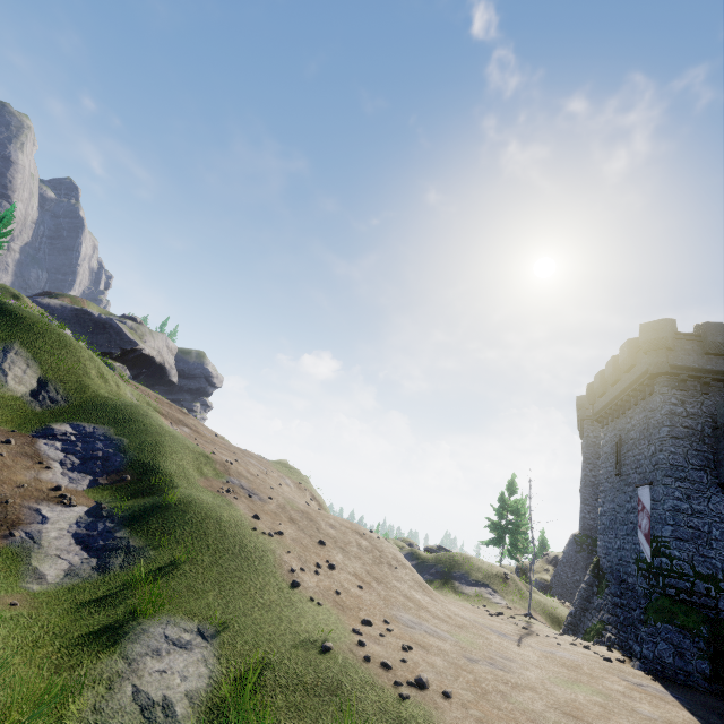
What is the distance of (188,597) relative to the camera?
8836 millimetres

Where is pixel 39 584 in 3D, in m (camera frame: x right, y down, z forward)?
(-7.27, 5.00, 8.15)

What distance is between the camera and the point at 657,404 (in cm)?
2012

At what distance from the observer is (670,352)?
20.2 m

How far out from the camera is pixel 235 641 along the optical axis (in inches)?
310

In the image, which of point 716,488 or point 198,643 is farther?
point 716,488

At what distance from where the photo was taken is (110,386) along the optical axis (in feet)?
74.9

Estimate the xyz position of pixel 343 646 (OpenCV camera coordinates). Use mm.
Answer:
(-444, 6760, 8602)

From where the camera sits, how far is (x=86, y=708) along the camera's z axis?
569cm

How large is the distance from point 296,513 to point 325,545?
2.90m

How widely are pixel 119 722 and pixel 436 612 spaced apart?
1151 centimetres

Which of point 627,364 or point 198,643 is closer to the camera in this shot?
point 198,643

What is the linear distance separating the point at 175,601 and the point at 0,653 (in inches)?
126

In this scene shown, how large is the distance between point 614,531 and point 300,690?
24.1 meters

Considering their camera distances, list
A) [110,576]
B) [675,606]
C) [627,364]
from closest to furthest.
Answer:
[110,576] → [675,606] → [627,364]

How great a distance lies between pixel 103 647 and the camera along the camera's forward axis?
22.4 feet

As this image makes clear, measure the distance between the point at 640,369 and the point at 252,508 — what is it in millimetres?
23156

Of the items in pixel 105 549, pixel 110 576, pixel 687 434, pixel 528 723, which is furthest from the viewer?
pixel 687 434

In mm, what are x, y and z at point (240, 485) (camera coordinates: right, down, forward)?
(-5916, 6026, 17609)

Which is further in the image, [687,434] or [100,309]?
[100,309]

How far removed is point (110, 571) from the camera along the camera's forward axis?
907 centimetres

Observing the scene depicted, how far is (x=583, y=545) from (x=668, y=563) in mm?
28708

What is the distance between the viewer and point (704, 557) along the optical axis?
54.9 feet
